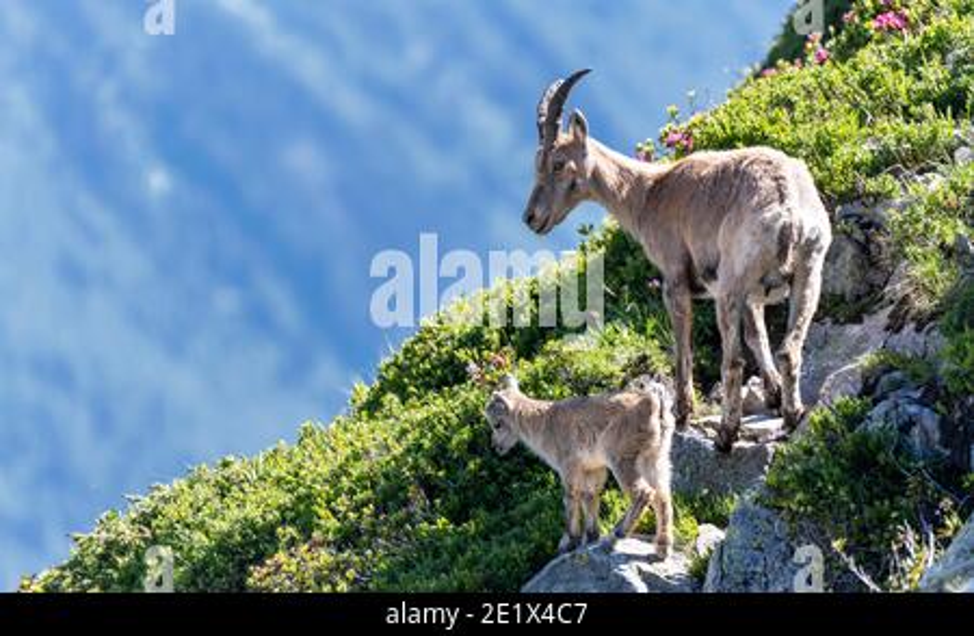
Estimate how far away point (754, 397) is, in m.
16.406
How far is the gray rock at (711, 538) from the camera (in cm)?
1502.3
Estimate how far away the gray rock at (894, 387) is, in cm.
1514.8
